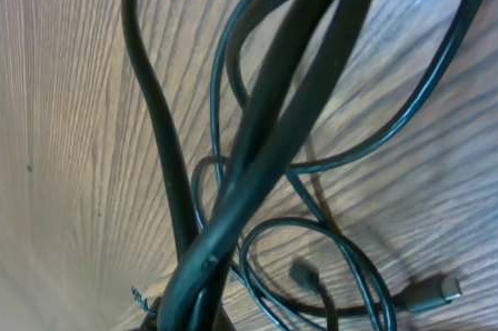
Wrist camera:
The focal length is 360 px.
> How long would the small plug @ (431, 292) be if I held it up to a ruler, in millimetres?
30
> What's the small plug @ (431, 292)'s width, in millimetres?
13
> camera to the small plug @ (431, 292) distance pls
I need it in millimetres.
166
